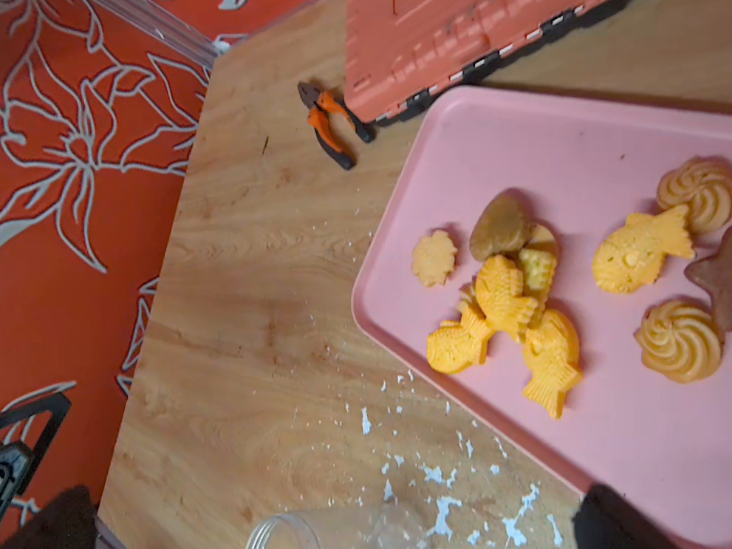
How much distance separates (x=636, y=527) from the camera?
0.086m

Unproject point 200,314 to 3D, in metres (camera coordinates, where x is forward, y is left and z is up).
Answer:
(0.669, 0.228, -0.048)

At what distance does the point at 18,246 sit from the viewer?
0.678 m

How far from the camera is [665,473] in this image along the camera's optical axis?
289mm

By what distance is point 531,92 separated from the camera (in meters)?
0.386

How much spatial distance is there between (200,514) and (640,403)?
0.467 m

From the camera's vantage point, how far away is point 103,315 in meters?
0.767

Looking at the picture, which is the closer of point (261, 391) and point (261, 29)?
point (261, 391)

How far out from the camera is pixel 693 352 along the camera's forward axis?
0.282 metres

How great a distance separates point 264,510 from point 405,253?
27.3 cm

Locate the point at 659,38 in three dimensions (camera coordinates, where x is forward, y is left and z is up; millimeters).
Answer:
(340, -199, 152)

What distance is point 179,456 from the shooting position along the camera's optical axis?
62.1cm

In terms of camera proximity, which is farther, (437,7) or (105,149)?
(105,149)

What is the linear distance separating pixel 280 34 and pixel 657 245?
0.595m

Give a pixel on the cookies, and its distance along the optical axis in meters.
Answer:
[632,258], 0.305 meters

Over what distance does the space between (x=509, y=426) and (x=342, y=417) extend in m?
0.160

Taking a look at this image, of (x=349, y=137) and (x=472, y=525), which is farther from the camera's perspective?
(x=349, y=137)

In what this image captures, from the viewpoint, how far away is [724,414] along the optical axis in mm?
277
